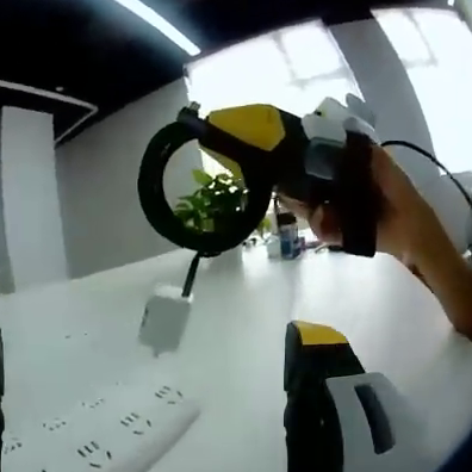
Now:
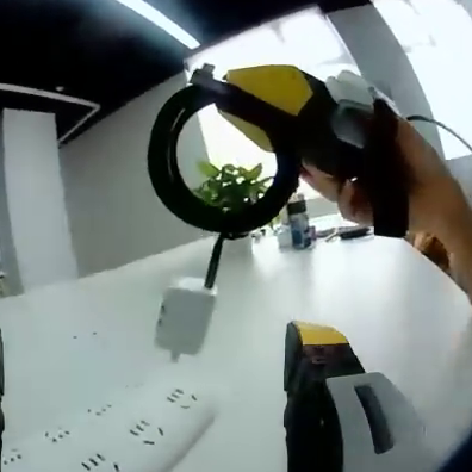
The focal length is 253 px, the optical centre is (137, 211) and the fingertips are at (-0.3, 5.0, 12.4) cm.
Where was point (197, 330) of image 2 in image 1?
[174, 335]
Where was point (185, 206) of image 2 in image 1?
[169, 227]
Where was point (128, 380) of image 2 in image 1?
[115, 378]
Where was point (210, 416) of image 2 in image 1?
[195, 411]
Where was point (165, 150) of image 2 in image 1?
[152, 182]
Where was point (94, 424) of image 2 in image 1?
[88, 416]
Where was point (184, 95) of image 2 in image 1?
[170, 131]
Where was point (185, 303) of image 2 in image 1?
[165, 309]
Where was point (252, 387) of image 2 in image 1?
[234, 387]
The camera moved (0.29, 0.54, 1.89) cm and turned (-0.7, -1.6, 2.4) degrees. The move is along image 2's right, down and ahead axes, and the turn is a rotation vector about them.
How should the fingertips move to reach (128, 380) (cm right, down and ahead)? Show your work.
Match in image 1: (115, 378)
Lens distortion: too large to triangulate
Depth ~ 23.3 cm
Right of the camera ~ -1.1 cm
Down from the camera ~ 18.6 cm
Offset = (right, down, depth) - fingertips = (-1.1, 18.6, 23.3) - (-0.3, 5.0, 12.4) = (-0.8, 13.6, 10.9) cm
Between the fingers? no
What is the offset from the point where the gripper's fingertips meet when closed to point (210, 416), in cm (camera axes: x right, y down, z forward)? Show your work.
Match in image 1: (195, 411)
Lens distortion: too large to triangulate
Depth ~ 14.5 cm
Right of the camera ~ 5.8 cm
Down from the camera ~ 16.3 cm
Offset = (right, down, depth) - fingertips = (5.8, 16.3, 14.5) - (-0.3, 5.0, 12.4) = (6.1, 11.3, 2.1) cm
Between the fingers? no
